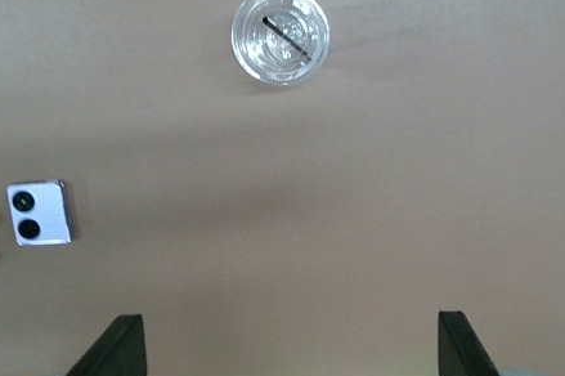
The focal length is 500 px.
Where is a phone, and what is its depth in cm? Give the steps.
Pixel: (40, 207)
Endpoints: (35, 182), (44, 244)
Size in the image = sqrt((44 - 35)**2 + (244 - 182)**2) = 63 px
Actual size ~ 8.8 cm
Distance from the camera = focal length * actual size / size in the image = 500 * 8.8 / 63 = 69.8 cm
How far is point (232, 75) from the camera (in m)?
0.645
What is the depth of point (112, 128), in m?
0.662
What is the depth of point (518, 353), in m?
0.714
